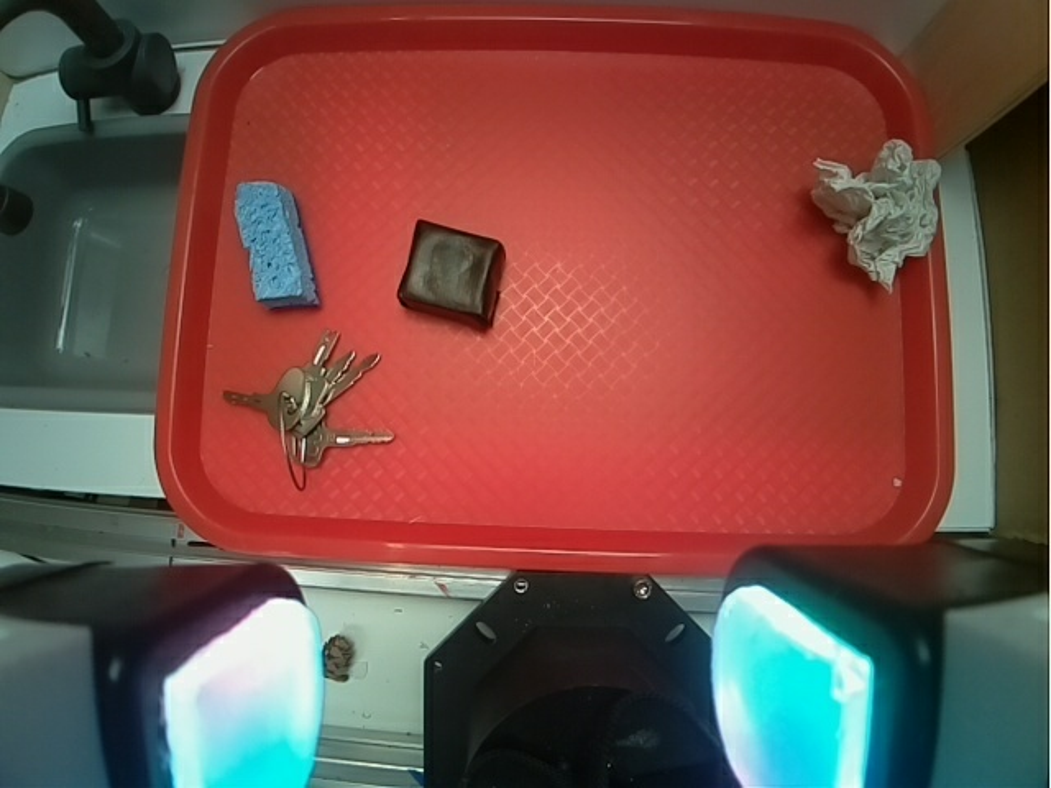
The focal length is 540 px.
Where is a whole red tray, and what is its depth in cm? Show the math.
Position in the image: (690, 493)
Edges: (172, 277), (945, 298)
Apparent size = sqrt((945 - 172)^2 + (298 - 277)^2) = 773 px
Physical size ≈ 42.0 cm
Depth = focal length * physical size / apparent size = 540 * 42.0 / 773 = 29.3 cm
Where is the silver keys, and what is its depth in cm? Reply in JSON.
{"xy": [309, 411], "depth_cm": 28.7}
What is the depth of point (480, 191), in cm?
30.0
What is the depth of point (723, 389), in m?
0.287
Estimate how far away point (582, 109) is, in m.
0.302
